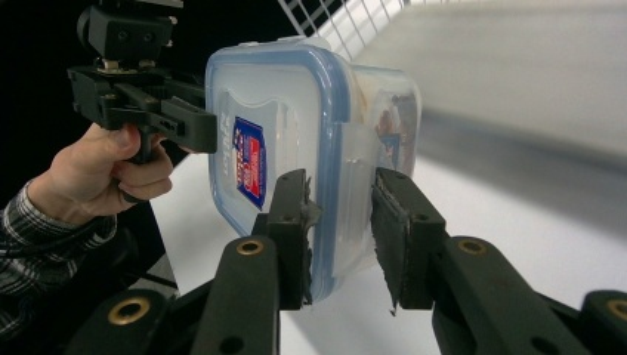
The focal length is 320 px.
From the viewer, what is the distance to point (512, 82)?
260 millimetres

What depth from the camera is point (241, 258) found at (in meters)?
0.06

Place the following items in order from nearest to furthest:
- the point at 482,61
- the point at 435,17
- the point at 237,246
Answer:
the point at 237,246
the point at 482,61
the point at 435,17

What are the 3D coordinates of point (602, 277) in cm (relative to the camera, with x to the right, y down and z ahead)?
(15.3, 5.3, 16.9)

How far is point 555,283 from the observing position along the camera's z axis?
0.584ft

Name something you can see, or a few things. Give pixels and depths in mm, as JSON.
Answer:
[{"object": "container", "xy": [281, 133], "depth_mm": 125}]

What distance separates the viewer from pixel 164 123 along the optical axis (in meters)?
0.19

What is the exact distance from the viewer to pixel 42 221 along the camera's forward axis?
259 millimetres

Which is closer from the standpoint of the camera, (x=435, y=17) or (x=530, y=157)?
(x=530, y=157)

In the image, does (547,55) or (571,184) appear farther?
(547,55)

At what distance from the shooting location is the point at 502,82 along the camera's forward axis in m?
0.27

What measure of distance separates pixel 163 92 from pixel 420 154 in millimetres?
216

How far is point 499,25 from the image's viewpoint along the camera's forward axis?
12.17 inches

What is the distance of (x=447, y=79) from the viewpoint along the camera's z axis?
303mm

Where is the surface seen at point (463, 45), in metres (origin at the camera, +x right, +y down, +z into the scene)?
(0.151, -0.132, 0.320)

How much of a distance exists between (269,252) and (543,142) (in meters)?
0.24

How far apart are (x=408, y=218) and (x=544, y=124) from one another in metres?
0.21

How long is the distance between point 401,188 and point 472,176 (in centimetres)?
18.5
